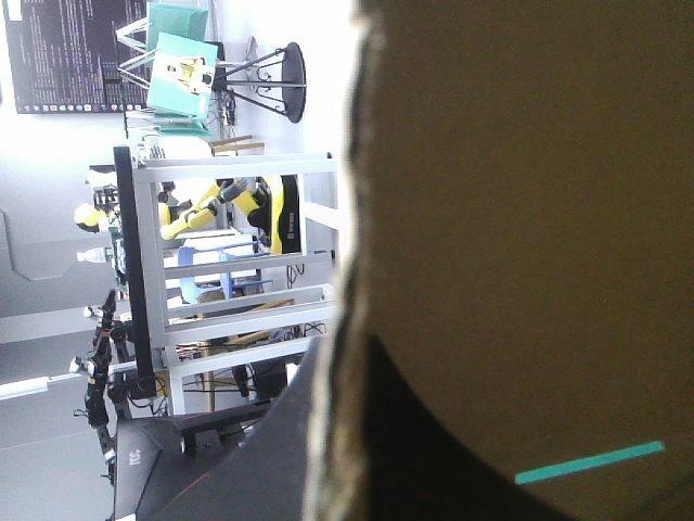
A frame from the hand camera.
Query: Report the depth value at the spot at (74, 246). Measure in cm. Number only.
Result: 456.1
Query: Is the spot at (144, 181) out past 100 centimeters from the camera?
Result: yep
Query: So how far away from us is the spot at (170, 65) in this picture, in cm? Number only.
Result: 424.1
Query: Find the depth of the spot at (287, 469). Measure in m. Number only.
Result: 0.069
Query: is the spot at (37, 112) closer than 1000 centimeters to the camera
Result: yep
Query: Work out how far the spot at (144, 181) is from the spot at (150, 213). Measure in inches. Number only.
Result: 6.9
